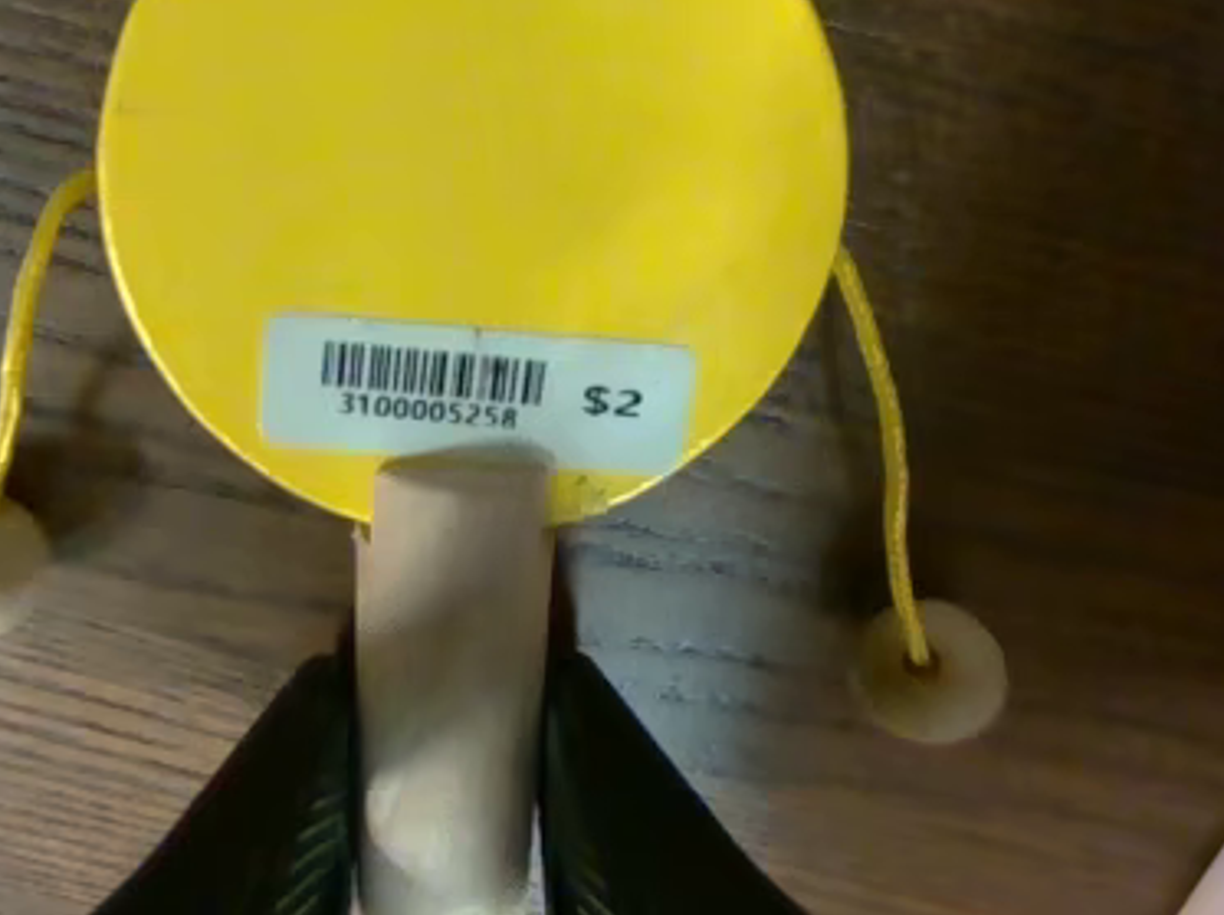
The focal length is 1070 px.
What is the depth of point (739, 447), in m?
0.089
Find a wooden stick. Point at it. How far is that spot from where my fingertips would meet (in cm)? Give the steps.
Where the fingertips would meet: pixel (445, 710), depth ≈ 9.5 cm
Wooden stick: pixel (457, 559), depth ≈ 7.6 cm
Forward = object depth − fingertip depth = 7.6 − 9.5 = -1.9 cm
Right of the fingertips ≈ 0.1 cm
Down from the fingertips ≈ -1.8 cm
Straight-line distance = √(forward² + right² + down²) = √((-1.9)² + 0.1² + (-1.8)²) = 2.6 cm
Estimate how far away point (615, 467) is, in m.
0.075
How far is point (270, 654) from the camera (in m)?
0.096
